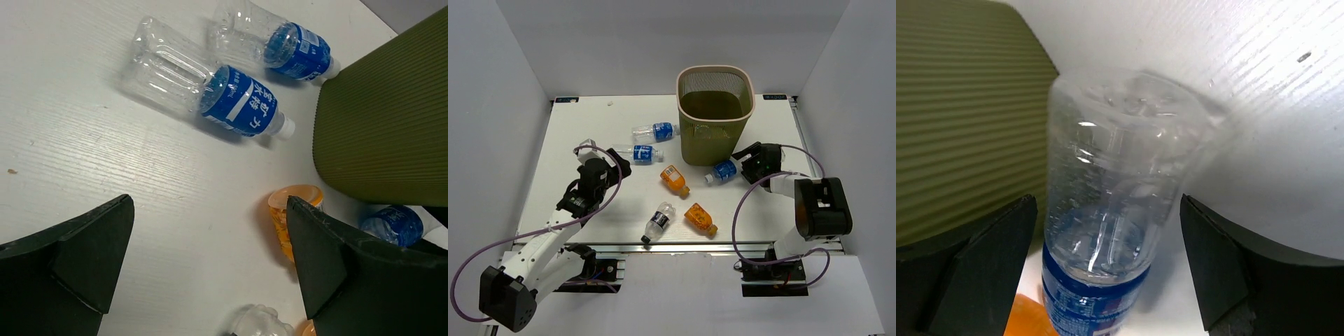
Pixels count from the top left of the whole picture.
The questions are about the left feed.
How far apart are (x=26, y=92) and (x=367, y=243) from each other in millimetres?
290

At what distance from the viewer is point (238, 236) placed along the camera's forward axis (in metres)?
0.33

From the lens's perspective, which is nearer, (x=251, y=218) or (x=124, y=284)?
(x=124, y=284)

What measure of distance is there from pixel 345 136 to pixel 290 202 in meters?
0.27

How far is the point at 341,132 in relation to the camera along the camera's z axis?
37.5 centimetres

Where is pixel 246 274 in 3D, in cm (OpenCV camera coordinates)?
(3.3, 12.5, 33.1)

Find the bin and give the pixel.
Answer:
(385,125)

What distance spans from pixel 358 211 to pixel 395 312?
0.43m

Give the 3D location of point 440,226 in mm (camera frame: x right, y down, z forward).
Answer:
(455, 115, 559)

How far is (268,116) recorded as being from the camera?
0.993ft

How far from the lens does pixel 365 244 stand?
0.08 m

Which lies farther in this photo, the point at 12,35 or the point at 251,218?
the point at 251,218

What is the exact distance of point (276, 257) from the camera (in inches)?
14.00

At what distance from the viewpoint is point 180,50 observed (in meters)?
0.33

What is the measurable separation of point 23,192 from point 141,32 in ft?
0.66

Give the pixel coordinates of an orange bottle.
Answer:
(281, 225)

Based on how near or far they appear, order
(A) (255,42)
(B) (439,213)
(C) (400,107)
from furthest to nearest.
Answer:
1. (B) (439,213)
2. (A) (255,42)
3. (C) (400,107)

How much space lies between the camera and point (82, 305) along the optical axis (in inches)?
3.76

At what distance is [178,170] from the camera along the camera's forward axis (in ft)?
1.01
